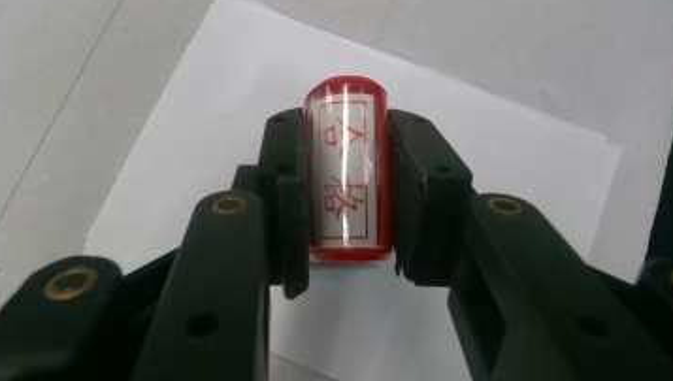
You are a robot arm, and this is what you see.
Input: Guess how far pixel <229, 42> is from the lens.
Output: 142 mm
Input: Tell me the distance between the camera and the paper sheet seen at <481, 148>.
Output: 142 mm
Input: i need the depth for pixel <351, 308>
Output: 129 mm
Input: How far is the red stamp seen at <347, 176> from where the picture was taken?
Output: 101 mm
